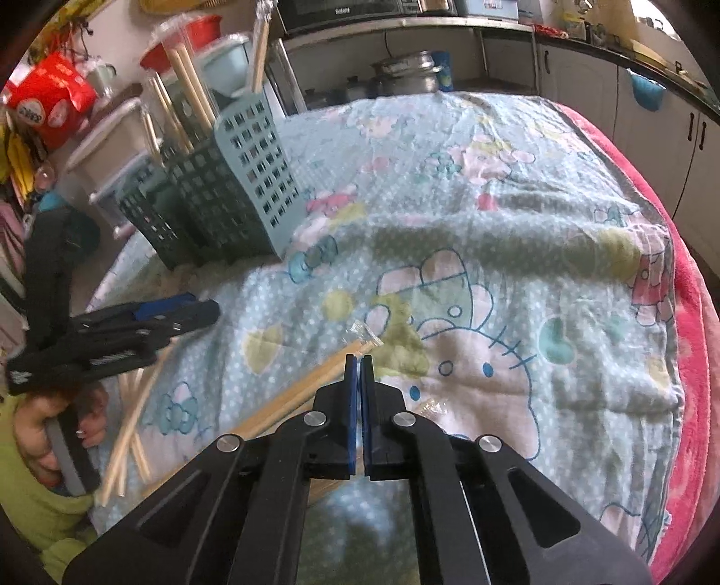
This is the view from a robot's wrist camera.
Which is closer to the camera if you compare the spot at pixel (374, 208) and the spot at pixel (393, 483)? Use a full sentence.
Of the spot at pixel (374, 208) and the spot at pixel (393, 483), the lower depth value goes to the spot at pixel (393, 483).

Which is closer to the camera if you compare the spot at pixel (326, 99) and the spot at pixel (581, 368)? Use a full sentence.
Of the spot at pixel (326, 99) and the spot at pixel (581, 368), the lower depth value goes to the spot at pixel (581, 368).

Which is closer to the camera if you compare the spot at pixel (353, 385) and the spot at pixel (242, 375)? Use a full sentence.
Of the spot at pixel (353, 385) and the spot at pixel (242, 375), the lower depth value goes to the spot at pixel (353, 385).

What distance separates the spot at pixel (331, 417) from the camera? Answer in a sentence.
The distance from the camera to the spot at pixel (331, 417) comes out to 0.081 metres.

